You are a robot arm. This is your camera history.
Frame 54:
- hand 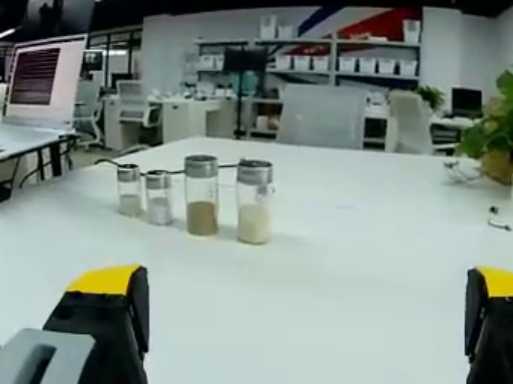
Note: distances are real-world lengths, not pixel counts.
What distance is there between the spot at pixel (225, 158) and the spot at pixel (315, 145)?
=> Approximately 70.6 centimetres.
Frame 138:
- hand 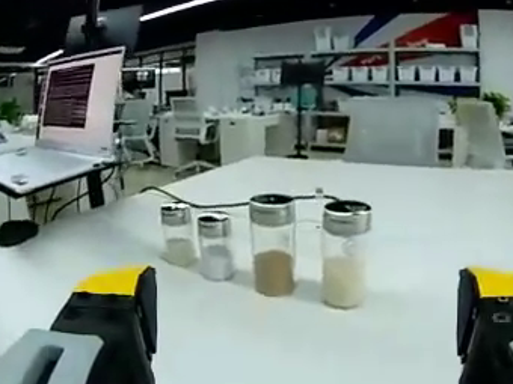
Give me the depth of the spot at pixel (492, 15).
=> Approximately 324.2 centimetres.
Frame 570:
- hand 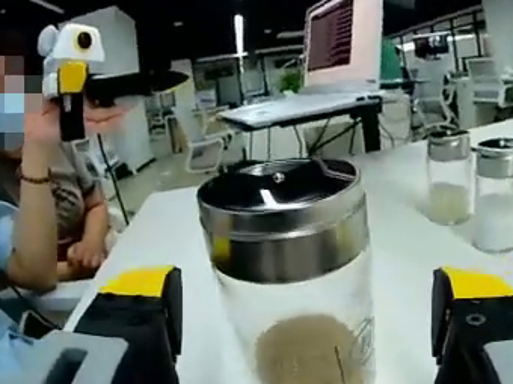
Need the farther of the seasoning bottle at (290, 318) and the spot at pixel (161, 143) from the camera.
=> The spot at pixel (161, 143).
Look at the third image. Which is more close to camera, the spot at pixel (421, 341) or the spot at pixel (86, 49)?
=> The spot at pixel (421, 341).
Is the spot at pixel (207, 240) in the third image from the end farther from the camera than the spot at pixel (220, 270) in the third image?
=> Yep.
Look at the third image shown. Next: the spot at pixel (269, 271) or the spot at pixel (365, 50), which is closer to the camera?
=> The spot at pixel (269, 271).
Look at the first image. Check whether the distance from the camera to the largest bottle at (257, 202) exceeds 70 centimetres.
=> Nope.
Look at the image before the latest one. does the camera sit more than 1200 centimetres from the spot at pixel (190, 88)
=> Nope.
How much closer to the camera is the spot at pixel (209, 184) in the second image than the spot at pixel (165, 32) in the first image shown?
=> 426.2 centimetres.
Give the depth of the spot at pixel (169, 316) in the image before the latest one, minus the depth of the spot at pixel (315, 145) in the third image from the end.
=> -125.4 centimetres.
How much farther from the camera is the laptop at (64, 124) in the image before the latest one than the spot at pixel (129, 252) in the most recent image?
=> 34.1 centimetres.
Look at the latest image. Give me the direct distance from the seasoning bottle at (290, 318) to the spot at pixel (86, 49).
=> Approximately 36.6 centimetres.
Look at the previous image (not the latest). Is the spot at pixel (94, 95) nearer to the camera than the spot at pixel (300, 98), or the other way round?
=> The spot at pixel (94, 95).
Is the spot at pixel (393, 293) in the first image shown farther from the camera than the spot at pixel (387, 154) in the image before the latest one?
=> Nope.
